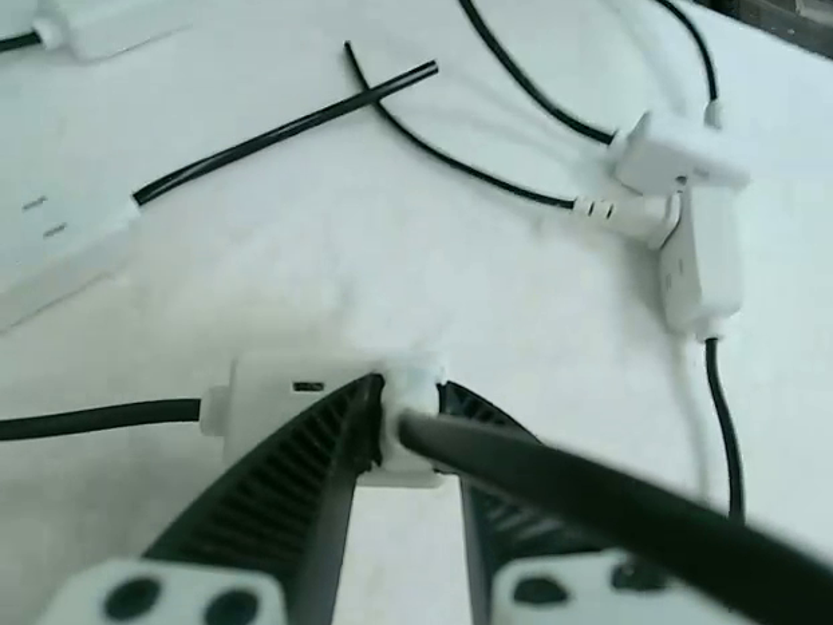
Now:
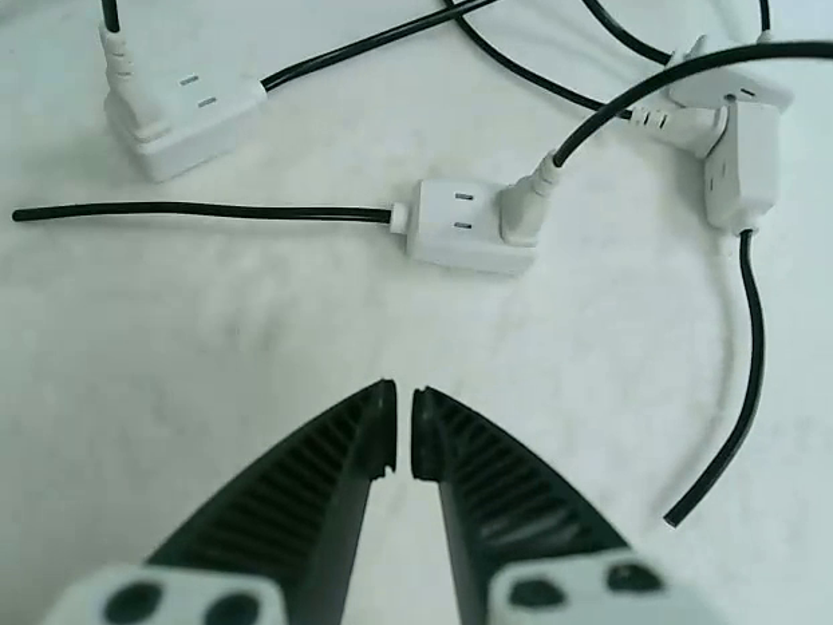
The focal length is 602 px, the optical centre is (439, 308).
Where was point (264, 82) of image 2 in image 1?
[137, 195]
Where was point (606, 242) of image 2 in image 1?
[551, 358]
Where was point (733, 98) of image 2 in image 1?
[685, 180]
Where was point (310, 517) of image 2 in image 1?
on the gripper
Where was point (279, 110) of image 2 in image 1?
[157, 224]
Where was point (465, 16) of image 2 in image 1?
[383, 101]
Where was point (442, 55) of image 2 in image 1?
[357, 144]
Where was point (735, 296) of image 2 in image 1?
[705, 415]
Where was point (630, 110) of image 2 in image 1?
[571, 200]
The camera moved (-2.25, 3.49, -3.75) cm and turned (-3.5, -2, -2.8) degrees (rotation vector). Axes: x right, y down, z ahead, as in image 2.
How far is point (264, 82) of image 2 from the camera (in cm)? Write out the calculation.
In image 1: (137, 195)
Lens distortion: small
With the camera's turn undone = (137, 195) rotated by (3.5, 2, 2.8) degrees = (166, 145)
Disparity in x = 166 - 264 = -98 px
Pixels from centre = 166 - 439 = -273 px
Depth = (focal length * move right - pixels from centre * move ahead) / disparity = (602 * (-2.25) - (-273) * (-3.75)) / (-98) = (-1354.5 - 1023.75) / (-98) = -2378.25 / (-98) = 24.3 cm
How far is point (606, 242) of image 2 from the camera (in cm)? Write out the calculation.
In image 1: (551, 358)
Lens distortion: small
With the camera's turn undone = (551, 358) rotated by (3.5, 2, 2.8) degrees = (571, 327)
Disparity in y = 327 - 242 = 85 px
Pixels from centre = 327 - 308 = 19 px
Depth = (focal length * move down - pixels from centre * move ahead) / disparity = (602 * 3.49 - 19 * (-3.75)) / 85 = (2100.98 - (-71.25)) / 85 = 2172.23 / 85 = 25.6 cm
